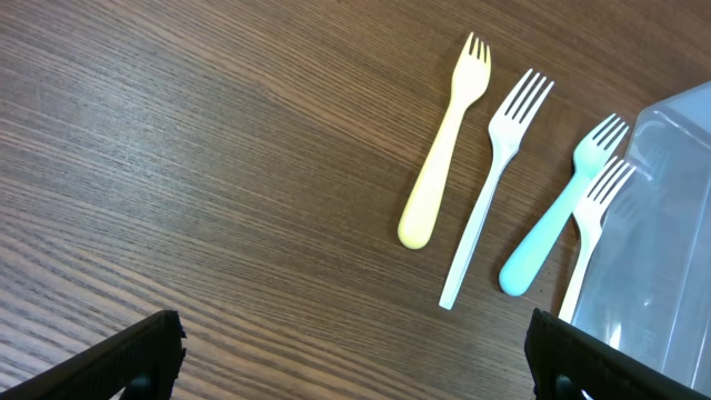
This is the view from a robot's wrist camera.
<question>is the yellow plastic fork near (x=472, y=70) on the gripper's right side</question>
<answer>Yes.</answer>
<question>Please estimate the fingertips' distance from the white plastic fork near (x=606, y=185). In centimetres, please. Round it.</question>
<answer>Approximately 26 centimetres.</answer>
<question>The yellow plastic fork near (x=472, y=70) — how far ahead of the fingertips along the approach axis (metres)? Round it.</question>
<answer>0.19 metres.</answer>
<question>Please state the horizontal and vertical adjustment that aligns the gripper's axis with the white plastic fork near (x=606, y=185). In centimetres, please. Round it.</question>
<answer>19 centimetres to the right, 4 centimetres down.</answer>
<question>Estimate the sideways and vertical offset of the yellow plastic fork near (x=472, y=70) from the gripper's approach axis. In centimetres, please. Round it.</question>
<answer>8 centimetres to the right, 4 centimetres up.</answer>
